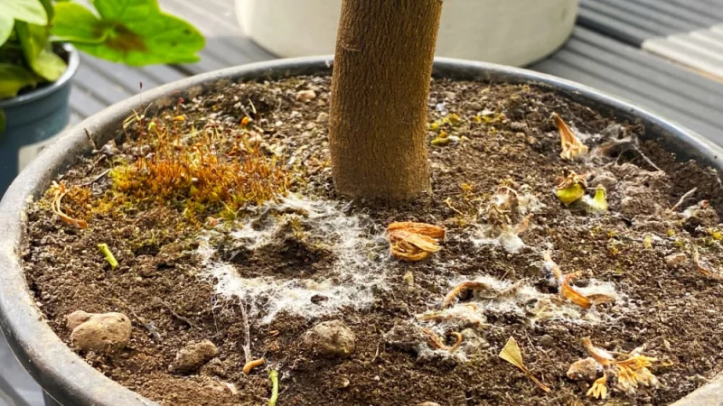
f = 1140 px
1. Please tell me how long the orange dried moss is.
about 7.7 cm
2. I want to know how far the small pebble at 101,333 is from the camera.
about 41.7 cm
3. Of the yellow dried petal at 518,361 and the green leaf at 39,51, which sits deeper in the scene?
the green leaf
